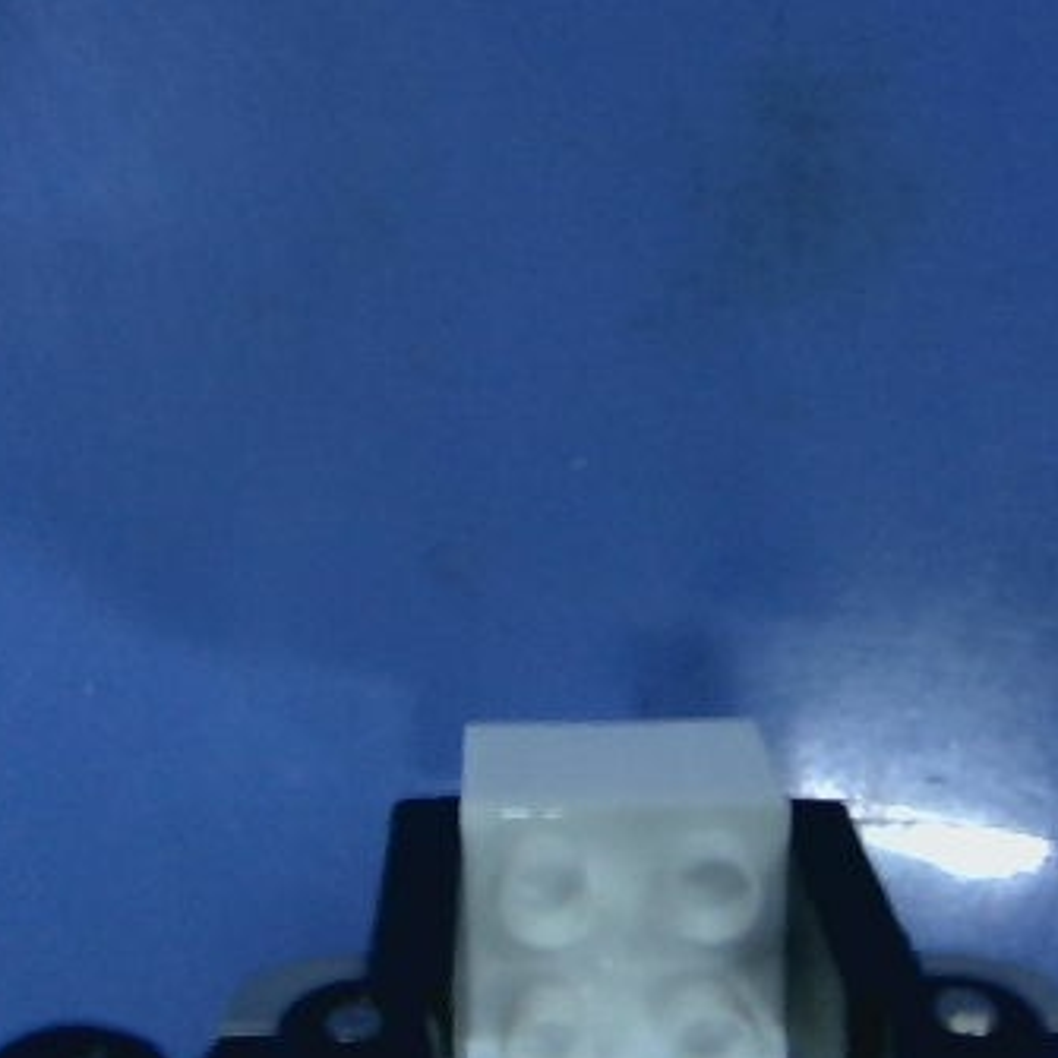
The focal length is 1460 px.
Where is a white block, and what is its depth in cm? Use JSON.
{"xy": [620, 967], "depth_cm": 14.0}
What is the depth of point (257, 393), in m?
0.18
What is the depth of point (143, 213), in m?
0.17
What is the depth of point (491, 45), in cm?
17.3
